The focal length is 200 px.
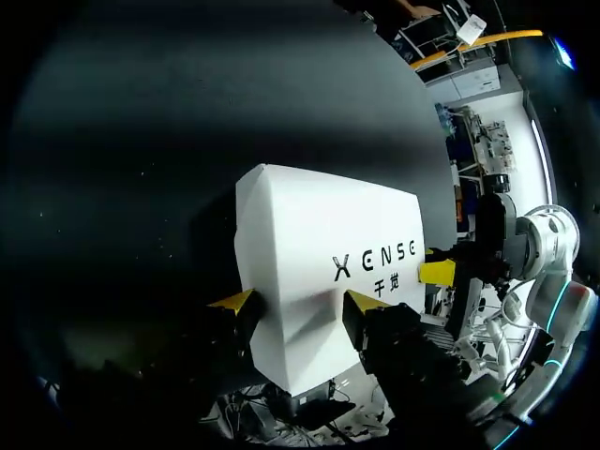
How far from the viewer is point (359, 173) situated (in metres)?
0.21

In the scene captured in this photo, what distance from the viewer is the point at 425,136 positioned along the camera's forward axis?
37.2 cm

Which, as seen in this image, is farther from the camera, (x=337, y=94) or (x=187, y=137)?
(x=337, y=94)

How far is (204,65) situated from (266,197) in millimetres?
138

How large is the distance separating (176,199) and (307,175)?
84 mm

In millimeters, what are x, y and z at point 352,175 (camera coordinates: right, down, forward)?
(53, -47, 199)

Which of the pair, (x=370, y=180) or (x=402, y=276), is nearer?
(x=402, y=276)

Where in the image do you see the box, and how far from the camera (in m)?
[319, 234], 0.110 m

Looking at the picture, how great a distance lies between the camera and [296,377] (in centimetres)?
9.4

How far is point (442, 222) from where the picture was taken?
0.39m

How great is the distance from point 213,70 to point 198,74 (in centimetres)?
1.4

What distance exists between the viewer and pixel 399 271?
0.16 meters

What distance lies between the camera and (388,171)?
0.24 meters

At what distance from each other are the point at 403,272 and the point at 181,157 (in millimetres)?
203

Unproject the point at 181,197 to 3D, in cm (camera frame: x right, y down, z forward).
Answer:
(-7.7, -1.5, 11.0)

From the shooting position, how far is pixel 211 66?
0.12 m

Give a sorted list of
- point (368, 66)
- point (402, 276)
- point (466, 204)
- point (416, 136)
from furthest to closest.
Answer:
point (466, 204) → point (416, 136) → point (368, 66) → point (402, 276)

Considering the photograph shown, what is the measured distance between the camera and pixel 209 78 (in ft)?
0.39
